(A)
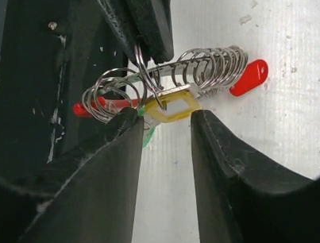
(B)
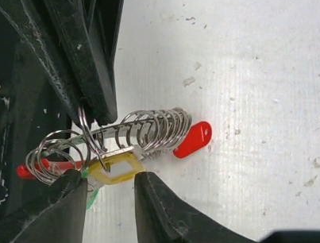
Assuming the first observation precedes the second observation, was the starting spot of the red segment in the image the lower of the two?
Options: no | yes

no

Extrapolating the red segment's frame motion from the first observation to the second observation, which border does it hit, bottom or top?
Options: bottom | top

bottom

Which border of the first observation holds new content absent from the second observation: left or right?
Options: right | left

left

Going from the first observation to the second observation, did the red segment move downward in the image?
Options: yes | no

yes

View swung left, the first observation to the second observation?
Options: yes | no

no

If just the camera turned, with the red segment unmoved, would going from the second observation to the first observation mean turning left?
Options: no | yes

yes

